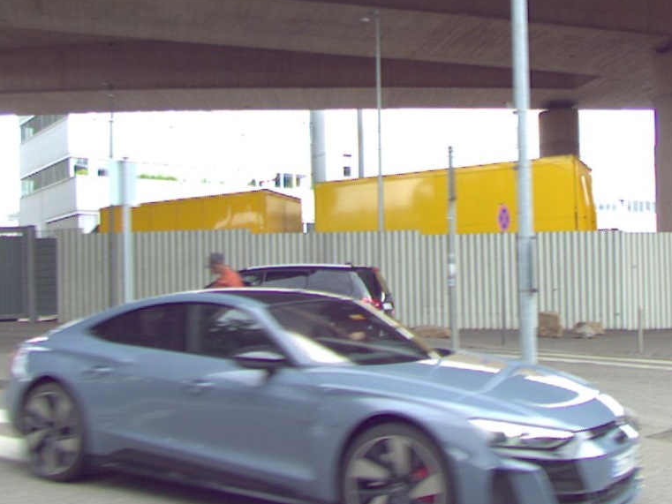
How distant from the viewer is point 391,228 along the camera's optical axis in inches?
909

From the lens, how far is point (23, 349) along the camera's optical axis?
6.81 m

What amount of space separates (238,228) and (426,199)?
573cm

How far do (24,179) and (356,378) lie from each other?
230 feet

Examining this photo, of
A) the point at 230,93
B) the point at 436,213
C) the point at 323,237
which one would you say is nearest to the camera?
the point at 323,237

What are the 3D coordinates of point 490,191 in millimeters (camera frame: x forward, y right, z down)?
(24696, 4361, -1641)

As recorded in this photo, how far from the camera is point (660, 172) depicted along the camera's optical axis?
33.0 m

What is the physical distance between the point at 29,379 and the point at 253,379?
2.10 meters

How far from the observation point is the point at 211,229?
23.4 m

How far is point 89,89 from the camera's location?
40.4 meters

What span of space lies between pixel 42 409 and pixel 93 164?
57.6 metres

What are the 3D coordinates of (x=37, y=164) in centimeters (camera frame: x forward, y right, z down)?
(6673, -2249, -630)

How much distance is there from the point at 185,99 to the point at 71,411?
1452 inches

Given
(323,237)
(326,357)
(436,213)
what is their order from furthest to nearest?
(436,213), (323,237), (326,357)

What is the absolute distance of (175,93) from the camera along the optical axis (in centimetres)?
4084

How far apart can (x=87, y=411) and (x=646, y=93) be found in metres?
39.5

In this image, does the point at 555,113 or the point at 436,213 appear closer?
the point at 436,213

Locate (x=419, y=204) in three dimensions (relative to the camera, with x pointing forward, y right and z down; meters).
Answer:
(25.48, 2.45, -1.32)

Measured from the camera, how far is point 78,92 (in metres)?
40.8

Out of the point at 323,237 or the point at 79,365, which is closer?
the point at 79,365

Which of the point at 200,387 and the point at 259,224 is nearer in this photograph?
the point at 200,387

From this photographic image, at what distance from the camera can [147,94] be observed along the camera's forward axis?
41037mm

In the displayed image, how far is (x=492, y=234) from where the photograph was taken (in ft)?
74.8
